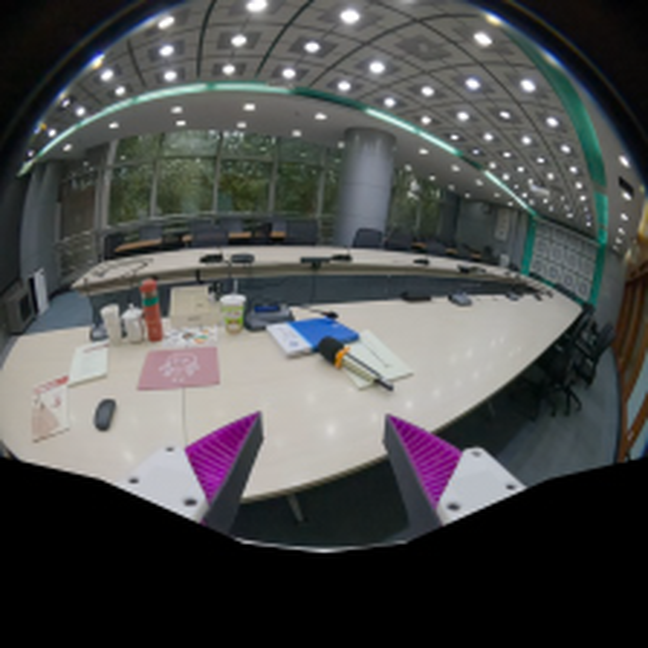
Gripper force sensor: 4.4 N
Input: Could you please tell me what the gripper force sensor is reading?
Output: 4.4 N
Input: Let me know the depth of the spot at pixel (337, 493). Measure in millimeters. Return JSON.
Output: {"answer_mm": 1098}
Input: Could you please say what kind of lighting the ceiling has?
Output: Many small, bright white lights
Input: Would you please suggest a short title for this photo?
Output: Gripper's view of a meeting room
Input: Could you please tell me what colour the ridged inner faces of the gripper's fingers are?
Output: Purple or magenta
